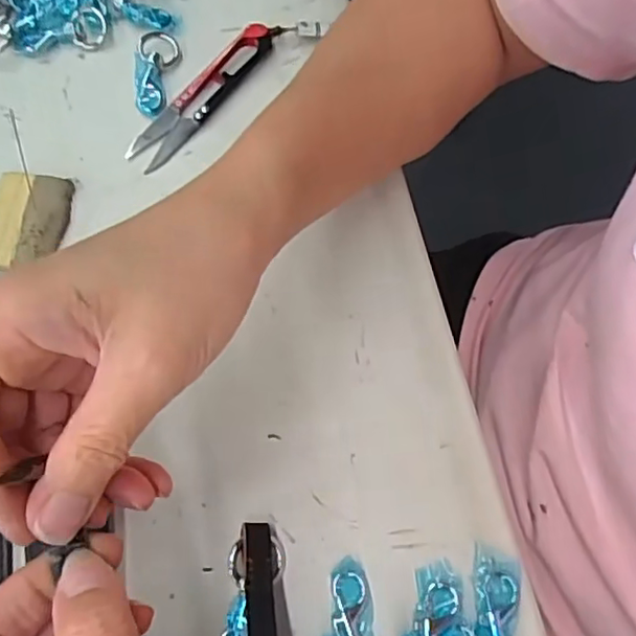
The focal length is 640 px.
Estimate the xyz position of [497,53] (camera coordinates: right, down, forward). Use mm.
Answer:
(87, -129, 316)

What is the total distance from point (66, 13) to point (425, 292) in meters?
0.264

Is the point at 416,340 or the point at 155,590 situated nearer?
the point at 155,590

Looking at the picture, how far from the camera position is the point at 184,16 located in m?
0.368

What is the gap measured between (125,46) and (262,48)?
0.255ft

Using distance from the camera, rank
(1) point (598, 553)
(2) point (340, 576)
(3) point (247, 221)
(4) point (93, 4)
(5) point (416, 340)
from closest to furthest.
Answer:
1. (3) point (247, 221)
2. (2) point (340, 576)
3. (5) point (416, 340)
4. (1) point (598, 553)
5. (4) point (93, 4)

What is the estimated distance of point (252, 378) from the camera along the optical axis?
291mm

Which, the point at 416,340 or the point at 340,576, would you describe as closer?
the point at 340,576

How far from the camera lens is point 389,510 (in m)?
0.270

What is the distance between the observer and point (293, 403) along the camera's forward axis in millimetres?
286

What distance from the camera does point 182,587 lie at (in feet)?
0.846

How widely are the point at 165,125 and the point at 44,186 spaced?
71 mm

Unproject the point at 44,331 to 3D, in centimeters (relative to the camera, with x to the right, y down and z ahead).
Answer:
(-7.9, 0.4, 18.1)

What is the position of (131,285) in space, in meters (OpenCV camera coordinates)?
(-0.056, -0.010, 0.187)

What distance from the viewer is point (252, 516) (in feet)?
0.884

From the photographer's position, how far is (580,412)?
33.9 cm

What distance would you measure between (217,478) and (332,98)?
0.548 ft

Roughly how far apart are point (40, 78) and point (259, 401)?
0.228 metres

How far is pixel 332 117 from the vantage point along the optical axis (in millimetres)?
261

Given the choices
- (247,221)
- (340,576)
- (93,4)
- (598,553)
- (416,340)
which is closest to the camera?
(247,221)

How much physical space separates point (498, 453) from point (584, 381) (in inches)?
2.78

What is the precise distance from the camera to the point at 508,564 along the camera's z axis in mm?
258

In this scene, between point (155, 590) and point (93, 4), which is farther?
point (93, 4)
